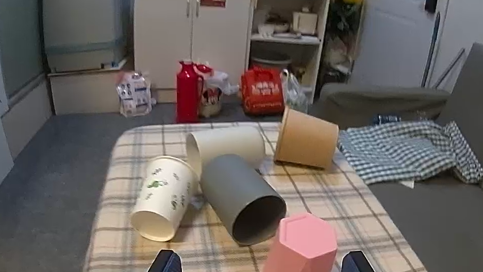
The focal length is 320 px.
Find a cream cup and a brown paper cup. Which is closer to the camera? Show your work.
Cream cup: pixel (227, 144), depth ≈ 42.9 cm
Brown paper cup: pixel (305, 144), depth ≈ 47.4 cm
Compare the depths: 42.9 < 47.4
Closer to the camera: cream cup
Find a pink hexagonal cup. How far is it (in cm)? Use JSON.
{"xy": [298, 268], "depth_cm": 24.1}
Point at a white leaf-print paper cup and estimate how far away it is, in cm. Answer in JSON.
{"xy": [164, 204], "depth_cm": 33.0}
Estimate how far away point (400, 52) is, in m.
1.60
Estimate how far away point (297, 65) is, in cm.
215.3
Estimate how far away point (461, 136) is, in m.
0.99
